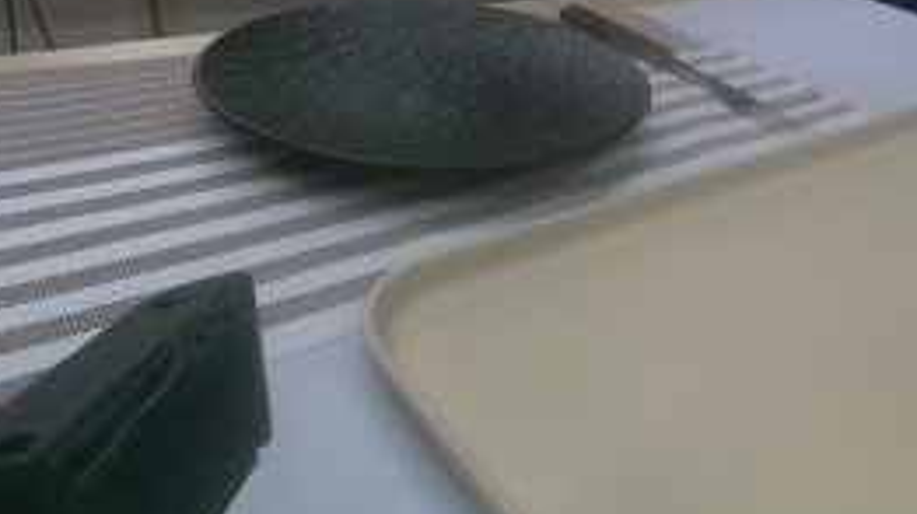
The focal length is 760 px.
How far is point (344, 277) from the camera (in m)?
0.26
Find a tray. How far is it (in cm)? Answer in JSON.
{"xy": [684, 365], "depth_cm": 23.2}
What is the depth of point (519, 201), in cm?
30.9
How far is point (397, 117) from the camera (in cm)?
35.0
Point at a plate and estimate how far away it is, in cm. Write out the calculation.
Location: (393, 85)
Edges: (197, 71), (648, 97)
Span in the image = sqrt((648 - 197)^2 + (97 - 71)^2) = 452 px
Real span ≈ 20.4 cm
Depth = focal length * real span / span in the image = 760 * 20.4 / 452 = 34.3 cm
